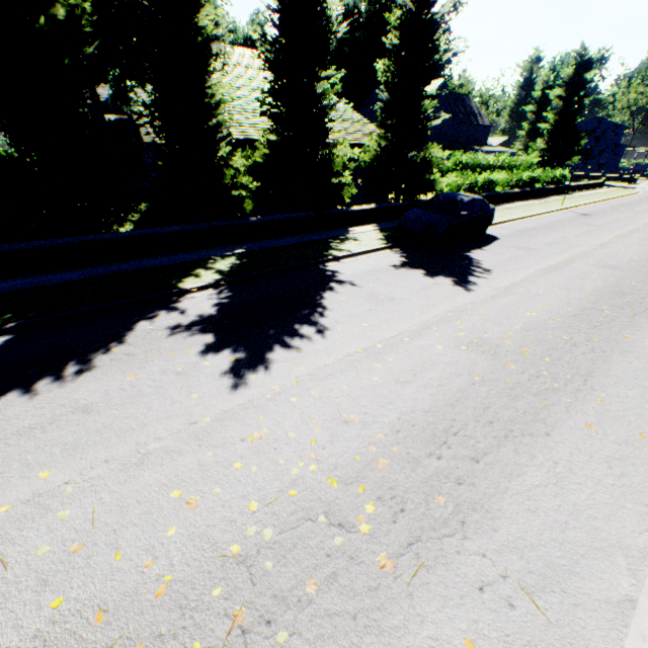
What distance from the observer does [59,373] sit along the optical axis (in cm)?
505

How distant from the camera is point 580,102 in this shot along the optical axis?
144 feet

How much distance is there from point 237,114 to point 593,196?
29743 mm

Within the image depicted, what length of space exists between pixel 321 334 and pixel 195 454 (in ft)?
10.4

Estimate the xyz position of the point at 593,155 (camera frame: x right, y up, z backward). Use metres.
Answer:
(50.96, 31.84, -61.19)

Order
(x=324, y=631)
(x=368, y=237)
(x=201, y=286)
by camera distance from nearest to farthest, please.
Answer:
(x=324, y=631)
(x=201, y=286)
(x=368, y=237)

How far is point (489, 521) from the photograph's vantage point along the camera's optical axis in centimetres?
317

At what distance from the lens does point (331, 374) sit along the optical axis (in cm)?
517

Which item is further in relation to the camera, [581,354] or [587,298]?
[587,298]

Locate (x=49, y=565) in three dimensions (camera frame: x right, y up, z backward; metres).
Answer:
(-2.33, -2.05, -2.75)

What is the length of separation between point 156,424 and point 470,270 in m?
9.19

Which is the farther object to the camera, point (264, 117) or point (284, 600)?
point (264, 117)

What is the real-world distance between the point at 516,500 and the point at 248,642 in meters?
2.79

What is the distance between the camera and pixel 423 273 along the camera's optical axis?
9.52m

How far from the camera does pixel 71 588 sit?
103 inches

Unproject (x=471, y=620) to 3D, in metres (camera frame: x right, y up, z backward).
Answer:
(1.14, -2.29, -2.50)

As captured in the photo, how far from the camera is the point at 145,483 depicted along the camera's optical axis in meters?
3.43

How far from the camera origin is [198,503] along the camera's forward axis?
10.7ft

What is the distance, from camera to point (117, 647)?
2312 mm

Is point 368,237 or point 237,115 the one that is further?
point 237,115

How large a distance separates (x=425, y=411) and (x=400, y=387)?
1.86 ft

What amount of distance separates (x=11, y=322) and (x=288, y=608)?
7.14m

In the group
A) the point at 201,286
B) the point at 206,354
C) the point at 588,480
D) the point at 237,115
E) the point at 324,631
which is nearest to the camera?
the point at 324,631
